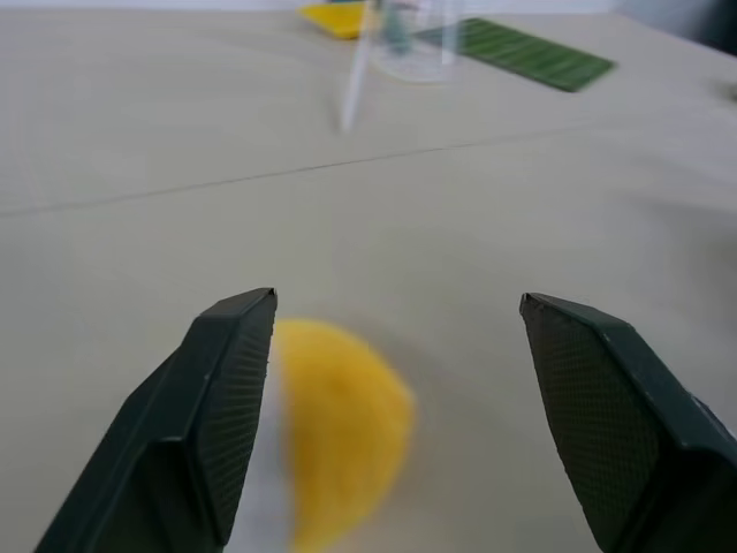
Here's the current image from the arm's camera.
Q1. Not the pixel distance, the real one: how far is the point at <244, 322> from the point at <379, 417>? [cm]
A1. Roughly 9.7 centimeters.

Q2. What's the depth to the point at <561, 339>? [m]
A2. 0.084 meters or so.

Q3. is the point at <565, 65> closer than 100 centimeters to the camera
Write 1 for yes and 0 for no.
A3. 1

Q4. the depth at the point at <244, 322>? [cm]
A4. Roughly 7.8 centimeters from the viewpoint.

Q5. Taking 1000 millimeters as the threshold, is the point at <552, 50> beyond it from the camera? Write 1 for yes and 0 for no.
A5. 0

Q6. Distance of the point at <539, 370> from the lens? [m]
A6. Estimated at 0.097 meters.

